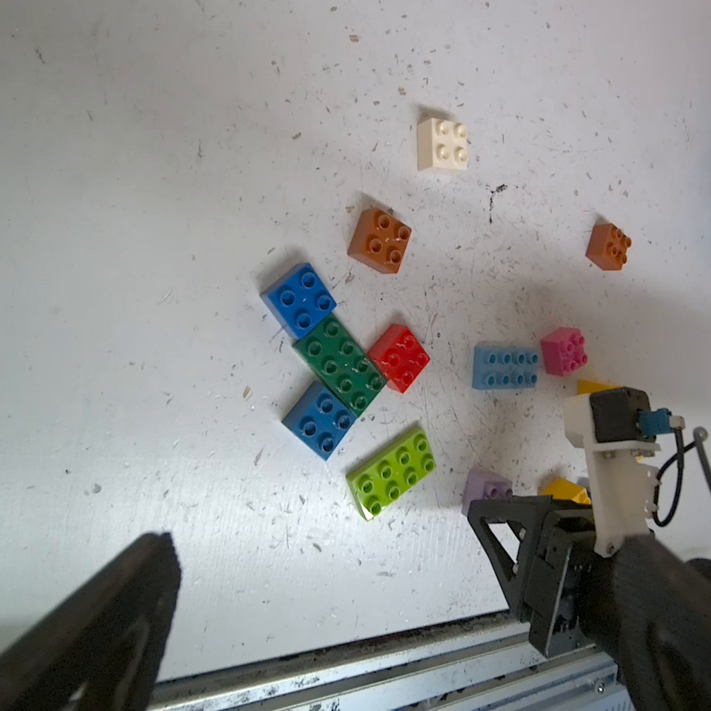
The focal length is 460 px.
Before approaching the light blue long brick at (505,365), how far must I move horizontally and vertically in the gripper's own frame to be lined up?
Shift 3.5 in to the right and 5.0 in down.
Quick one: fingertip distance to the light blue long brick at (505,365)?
11.6 in away.
